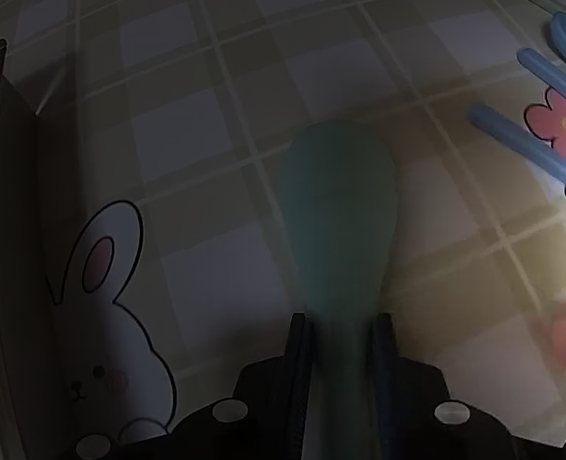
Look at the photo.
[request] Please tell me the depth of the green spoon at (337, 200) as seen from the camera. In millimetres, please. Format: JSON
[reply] {"result_mm": 140}
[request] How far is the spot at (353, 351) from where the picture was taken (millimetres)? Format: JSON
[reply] {"result_mm": 119}
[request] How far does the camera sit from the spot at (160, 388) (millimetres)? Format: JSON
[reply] {"result_mm": 130}
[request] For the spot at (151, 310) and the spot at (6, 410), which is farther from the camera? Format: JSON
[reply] {"result": "spot at (151, 310)"}
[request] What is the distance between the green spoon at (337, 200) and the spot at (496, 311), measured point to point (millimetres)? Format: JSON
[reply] {"result_mm": 61}
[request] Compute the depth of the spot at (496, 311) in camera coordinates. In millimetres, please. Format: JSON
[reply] {"result_mm": 127}
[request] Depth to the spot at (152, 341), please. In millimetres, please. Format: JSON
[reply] {"result_mm": 136}
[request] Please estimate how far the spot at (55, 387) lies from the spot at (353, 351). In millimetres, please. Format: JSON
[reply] {"result_mm": 94}
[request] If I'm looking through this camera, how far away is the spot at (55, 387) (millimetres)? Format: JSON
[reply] {"result_mm": 125}
